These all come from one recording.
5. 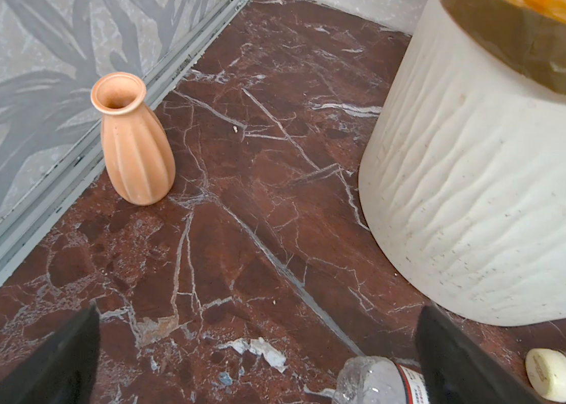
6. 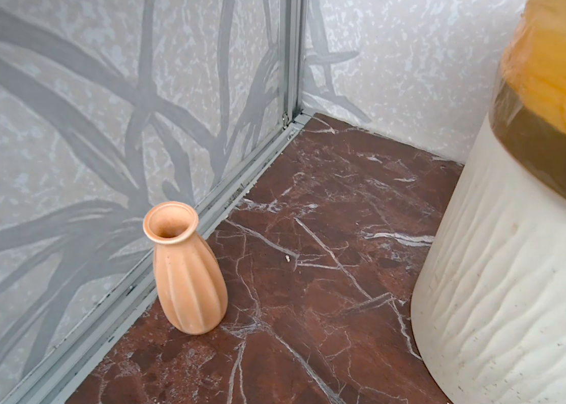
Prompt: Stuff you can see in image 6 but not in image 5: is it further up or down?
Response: up

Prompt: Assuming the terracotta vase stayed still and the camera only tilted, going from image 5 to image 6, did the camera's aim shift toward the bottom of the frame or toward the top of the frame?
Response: toward the top of the frame

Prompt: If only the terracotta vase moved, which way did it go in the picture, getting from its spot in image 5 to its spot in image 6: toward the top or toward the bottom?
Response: toward the bottom

